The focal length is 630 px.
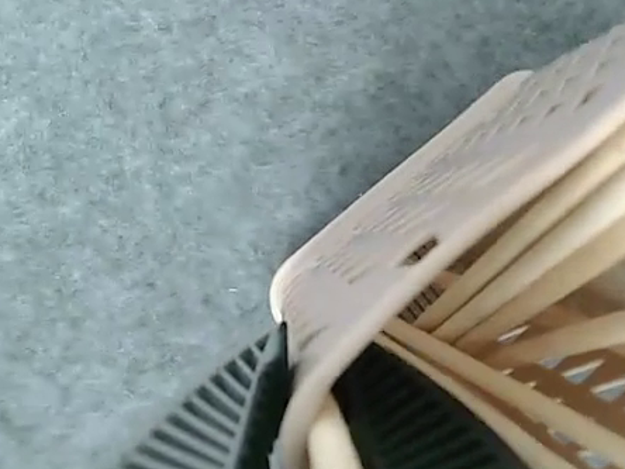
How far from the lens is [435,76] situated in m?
0.268

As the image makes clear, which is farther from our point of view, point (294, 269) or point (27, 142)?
point (27, 142)

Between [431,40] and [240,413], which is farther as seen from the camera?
[431,40]

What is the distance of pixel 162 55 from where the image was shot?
0.287 meters

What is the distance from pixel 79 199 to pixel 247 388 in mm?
201

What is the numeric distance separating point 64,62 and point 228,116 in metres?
0.079

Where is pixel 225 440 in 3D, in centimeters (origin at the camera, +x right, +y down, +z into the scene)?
(-1.3, 3.1, 9.6)

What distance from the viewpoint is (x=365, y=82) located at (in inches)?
10.72

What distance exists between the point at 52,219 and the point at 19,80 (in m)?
0.065

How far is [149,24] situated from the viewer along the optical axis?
0.290 meters

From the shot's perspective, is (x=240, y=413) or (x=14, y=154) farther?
(x=14, y=154)

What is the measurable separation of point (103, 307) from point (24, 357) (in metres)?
0.039

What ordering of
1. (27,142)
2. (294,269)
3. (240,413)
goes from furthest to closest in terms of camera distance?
(27,142), (294,269), (240,413)

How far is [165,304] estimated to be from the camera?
0.274 m

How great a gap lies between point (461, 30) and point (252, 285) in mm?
140

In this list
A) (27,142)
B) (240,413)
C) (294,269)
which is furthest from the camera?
(27,142)

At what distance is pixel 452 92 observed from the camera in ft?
0.874

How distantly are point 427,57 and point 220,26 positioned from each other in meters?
0.092

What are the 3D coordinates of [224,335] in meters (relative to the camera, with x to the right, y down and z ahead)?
(-0.037, 0.042, 0.269)

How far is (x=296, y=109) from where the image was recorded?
275 mm

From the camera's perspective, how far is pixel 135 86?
287mm

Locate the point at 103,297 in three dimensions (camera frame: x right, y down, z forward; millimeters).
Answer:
(-88, 27, 278)

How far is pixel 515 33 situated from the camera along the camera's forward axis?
0.871 feet
